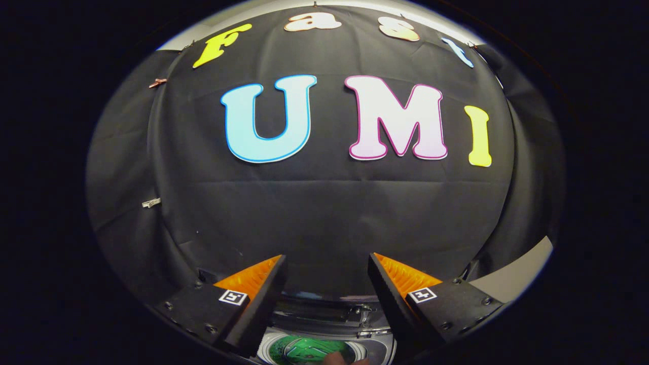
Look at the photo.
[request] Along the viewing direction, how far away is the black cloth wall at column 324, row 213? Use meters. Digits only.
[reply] 0.521
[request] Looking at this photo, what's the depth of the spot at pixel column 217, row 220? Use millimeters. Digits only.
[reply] 528
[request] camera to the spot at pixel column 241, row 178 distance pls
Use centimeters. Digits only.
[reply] 48.7
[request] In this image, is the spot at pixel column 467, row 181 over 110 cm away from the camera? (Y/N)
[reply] N
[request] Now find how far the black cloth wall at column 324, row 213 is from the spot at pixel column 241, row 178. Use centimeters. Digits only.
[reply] 30.3
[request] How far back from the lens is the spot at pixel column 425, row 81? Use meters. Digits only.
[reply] 0.407
